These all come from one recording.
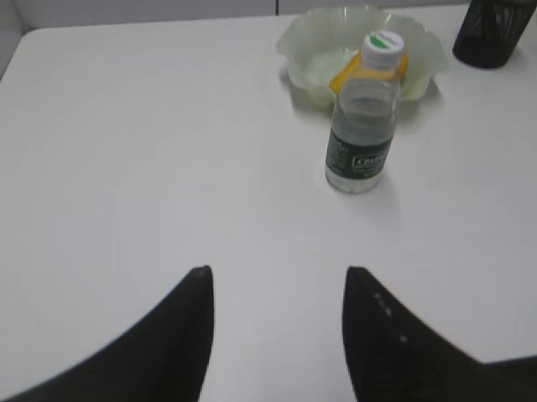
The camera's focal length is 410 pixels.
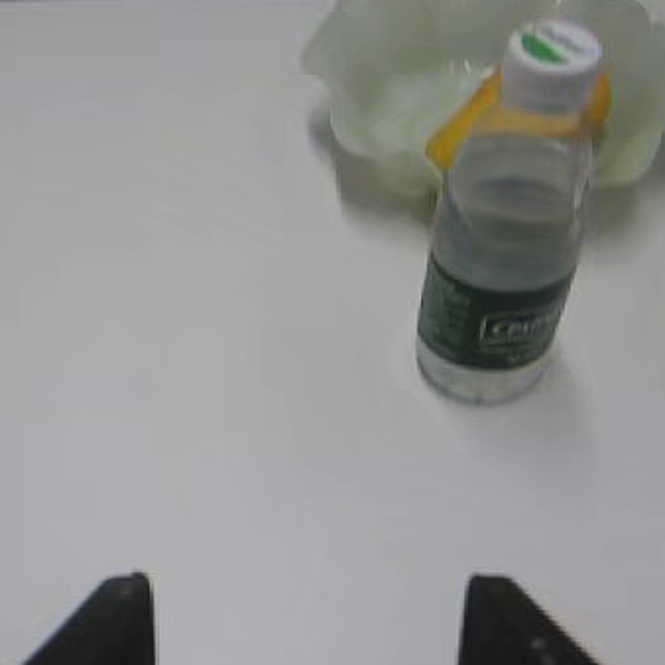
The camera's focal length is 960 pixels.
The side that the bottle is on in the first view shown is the right.
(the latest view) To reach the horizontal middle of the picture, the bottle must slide left.
